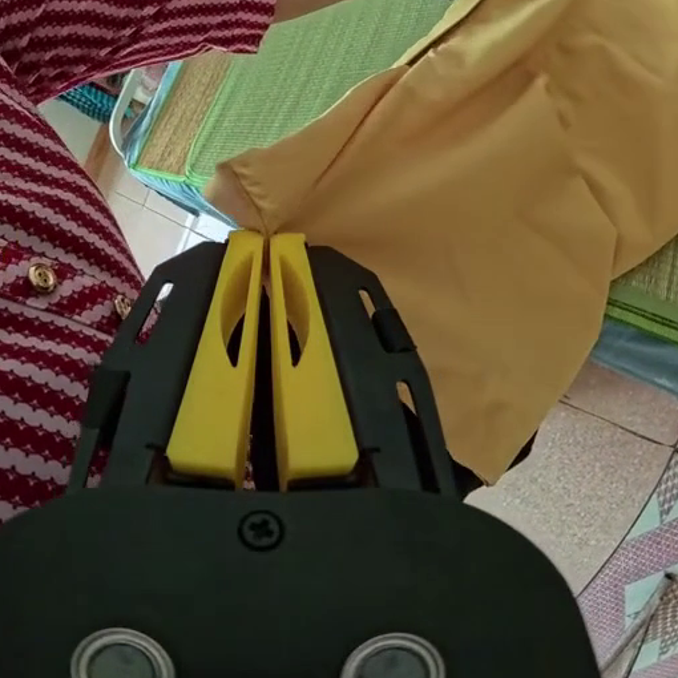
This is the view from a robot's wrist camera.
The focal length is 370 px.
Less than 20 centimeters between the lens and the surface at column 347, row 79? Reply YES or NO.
NO.

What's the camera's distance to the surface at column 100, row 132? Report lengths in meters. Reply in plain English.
Measured from the camera, the surface at column 100, row 132 is 2.212 meters away.

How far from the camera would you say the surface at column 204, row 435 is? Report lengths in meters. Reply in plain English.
Relative to the camera, the surface at column 204, row 435 sits at a depth of 0.067 meters.

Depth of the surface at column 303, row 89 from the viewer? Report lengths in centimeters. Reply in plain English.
The surface at column 303, row 89 appears at a camera distance of 48.3 centimeters.

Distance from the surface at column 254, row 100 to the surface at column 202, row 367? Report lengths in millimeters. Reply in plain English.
The vector from the surface at column 202, row 367 to the surface at column 254, row 100 has a length of 639 millimeters.

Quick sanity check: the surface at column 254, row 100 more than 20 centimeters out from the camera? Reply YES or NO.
YES.

